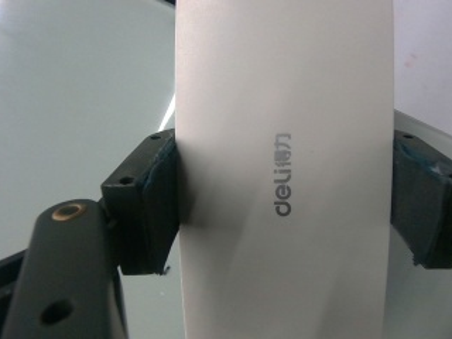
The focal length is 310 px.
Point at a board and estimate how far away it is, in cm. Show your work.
Pixel: (284, 62)
Edge pixels: (181, 169), (390, 169)
Apparent span = 390 - 181 = 209 px
Real span ≈ 6.2 cm
Depth = focal length * real span / apparent span = 310 * 6.2 / 209 = 9.2 cm
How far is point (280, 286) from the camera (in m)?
0.095
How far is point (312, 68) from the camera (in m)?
0.087
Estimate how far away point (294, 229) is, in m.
0.092
